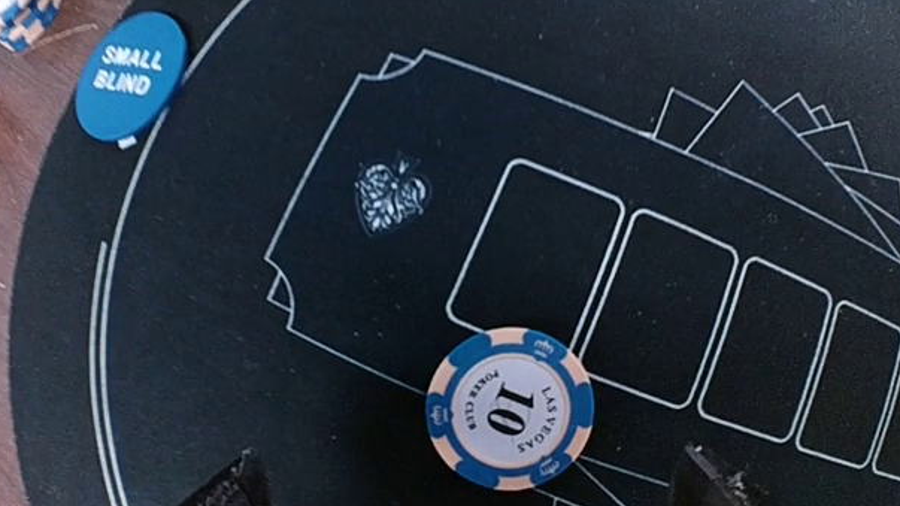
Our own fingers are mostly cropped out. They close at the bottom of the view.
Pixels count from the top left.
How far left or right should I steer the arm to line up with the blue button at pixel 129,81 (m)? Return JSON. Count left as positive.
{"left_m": 0.115}
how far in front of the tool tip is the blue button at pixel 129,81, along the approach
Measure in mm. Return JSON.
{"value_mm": 83}
